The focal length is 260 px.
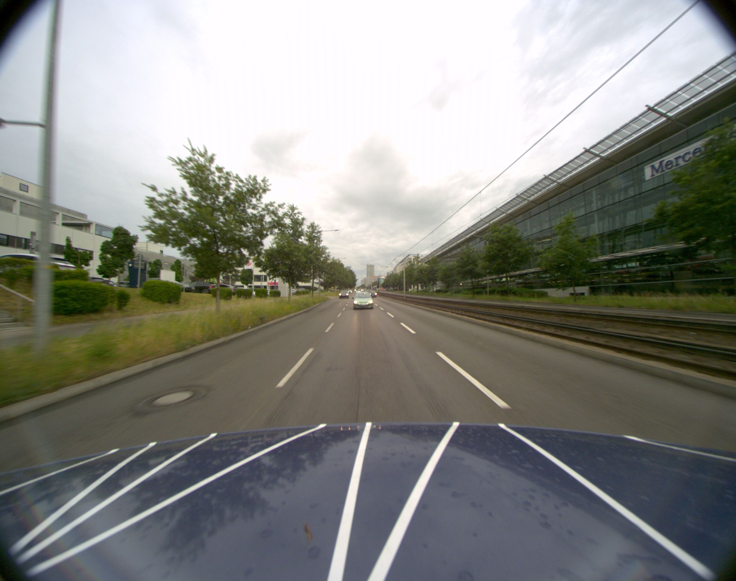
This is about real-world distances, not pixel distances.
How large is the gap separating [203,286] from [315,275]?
12.8 metres

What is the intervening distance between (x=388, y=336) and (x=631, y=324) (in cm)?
987

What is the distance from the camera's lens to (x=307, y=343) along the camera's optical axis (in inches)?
341

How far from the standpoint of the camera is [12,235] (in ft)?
110

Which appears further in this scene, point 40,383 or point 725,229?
point 725,229

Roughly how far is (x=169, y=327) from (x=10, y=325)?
6975 mm

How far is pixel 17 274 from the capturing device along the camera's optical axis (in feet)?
34.8

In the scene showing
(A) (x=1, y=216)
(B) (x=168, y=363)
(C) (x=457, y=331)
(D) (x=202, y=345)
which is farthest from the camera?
(A) (x=1, y=216)

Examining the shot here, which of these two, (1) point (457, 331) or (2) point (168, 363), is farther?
(1) point (457, 331)

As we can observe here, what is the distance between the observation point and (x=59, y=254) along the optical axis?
128ft

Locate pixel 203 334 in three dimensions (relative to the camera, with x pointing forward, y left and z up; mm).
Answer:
(8230, 5298, -1325)

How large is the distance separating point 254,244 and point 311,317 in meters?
7.15

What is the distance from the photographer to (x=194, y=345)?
7.78m

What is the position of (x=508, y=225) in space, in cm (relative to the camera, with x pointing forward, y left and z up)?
(3902, -2100, 1026)

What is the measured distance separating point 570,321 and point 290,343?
1164 centimetres

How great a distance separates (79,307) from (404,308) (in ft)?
63.4

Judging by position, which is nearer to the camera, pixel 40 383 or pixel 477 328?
pixel 40 383

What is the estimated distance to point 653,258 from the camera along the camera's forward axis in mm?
47324

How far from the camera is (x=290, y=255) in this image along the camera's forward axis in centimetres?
2184

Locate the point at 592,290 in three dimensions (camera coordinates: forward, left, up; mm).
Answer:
(40249, -34664, 472)

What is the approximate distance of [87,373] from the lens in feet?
15.8

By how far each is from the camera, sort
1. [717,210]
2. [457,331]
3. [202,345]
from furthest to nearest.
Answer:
[717,210] → [457,331] → [202,345]

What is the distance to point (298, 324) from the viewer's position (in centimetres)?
1347
